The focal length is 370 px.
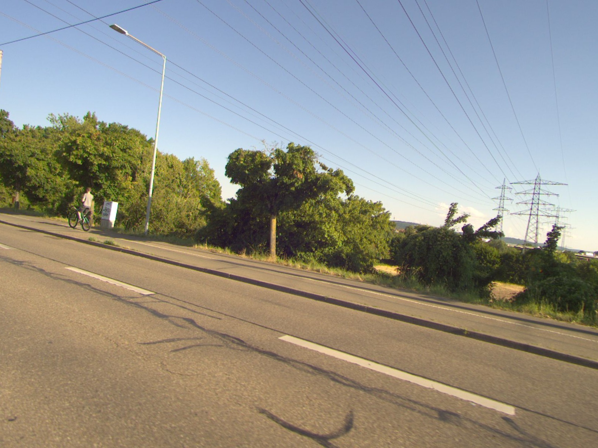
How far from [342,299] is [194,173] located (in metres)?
49.0

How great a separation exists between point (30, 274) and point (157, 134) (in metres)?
11.9

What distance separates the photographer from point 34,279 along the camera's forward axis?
6948mm

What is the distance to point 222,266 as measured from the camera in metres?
11.4

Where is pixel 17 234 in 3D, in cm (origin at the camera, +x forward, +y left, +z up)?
(1441, 1070, -38)

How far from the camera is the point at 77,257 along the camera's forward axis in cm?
1026

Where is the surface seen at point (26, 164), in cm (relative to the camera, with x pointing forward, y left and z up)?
(2455, 1761, 367)

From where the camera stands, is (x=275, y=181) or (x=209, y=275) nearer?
(x=209, y=275)

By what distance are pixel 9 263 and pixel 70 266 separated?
1.12m

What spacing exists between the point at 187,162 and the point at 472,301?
165 ft

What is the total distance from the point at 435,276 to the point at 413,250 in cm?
121

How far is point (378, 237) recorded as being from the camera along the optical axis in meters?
18.7

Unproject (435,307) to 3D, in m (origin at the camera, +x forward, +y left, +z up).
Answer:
(8.63, -3.25, -1.90)

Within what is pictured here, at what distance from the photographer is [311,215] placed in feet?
54.4

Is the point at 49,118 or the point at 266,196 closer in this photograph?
the point at 266,196

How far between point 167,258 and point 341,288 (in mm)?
5724

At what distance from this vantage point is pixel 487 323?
755 cm

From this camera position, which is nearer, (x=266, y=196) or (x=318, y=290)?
(x=318, y=290)

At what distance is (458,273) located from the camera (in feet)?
44.3

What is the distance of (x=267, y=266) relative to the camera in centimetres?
1224

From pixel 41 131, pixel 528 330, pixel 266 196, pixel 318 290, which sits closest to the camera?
pixel 528 330

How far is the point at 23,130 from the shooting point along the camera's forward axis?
57.0 meters

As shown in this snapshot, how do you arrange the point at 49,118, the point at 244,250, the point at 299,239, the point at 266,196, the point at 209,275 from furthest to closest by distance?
the point at 49,118 → the point at 244,250 → the point at 299,239 → the point at 266,196 → the point at 209,275
